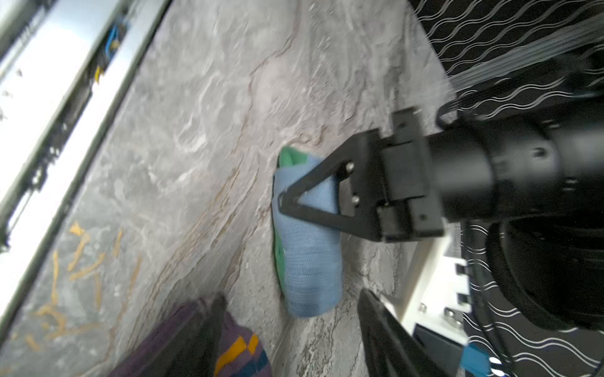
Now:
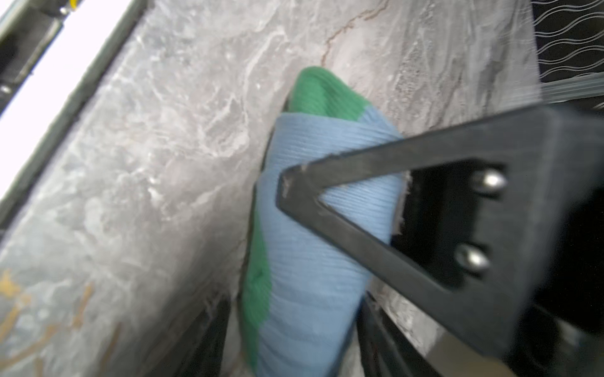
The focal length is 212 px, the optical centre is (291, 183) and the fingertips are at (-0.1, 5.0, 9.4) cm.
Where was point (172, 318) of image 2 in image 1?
[172, 253]
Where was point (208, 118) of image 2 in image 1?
[179, 129]
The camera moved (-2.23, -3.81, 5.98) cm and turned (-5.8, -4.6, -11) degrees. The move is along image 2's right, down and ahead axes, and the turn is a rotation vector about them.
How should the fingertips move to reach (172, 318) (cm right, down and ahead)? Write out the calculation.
In image 1: (172, 253)
Lens distortion: small
With the camera's turn undone = (172, 253) rotated by (5.8, 4.6, 11) degrees = (187, 207)
Parallax in y = 207 - 318 = -111 px
Pixels from centre = 207 - 183 = 24 px
Depth = (focal length · move down - pixels from centre · move ahead) / parallax = (212 · (-3.81) - 24 · 5.98) / (-111) = (-807.72 - 143.52) / (-111) = -951.24 / (-111) = 8.6 cm
Right of the camera ≈ -4.8 cm
Down from the camera ≈ 5.1 cm
From the fingertips = (right, down, depth) - fingertips = (-4.8, 5.1, 8.6) - (-0.1, 5.0, 9.4) = (-4.7, 0.1, -0.8) cm
Between the fingers? maybe
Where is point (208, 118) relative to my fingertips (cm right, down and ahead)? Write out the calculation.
In image 1: (179, 129)
Lens distortion: small
With the camera's turn undone = (179, 129) rotated by (5.8, 4.6, 11) degrees = (210, 89)
Parallax in y = 89 - 118 = -29 px
Pixels from centre = 89 - 183 = -94 px
Depth = (focal length · move down - pixels from centre · move ahead) / parallax = (212 · (-3.81) - (-94) · 5.98) / (-29) = (-807.72 - (-562.12)) / (-29) = -245.6 / (-29) = 8.5 cm
Right of the camera = (x - centre x) · depth / focal length = (208 - 291) · 8.5 / 212 = -3.3 cm
Down from the camera = (y - centre y) · depth / focal length = (118 - 183) · 8.5 / 212 = -2.6 cm
From the fingertips = (right, down, depth) - fingertips = (-3.3, -2.6, 8.5) - (-0.1, 5.0, 9.4) = (-3.2, -7.6, -0.9) cm
Between the fingers? no
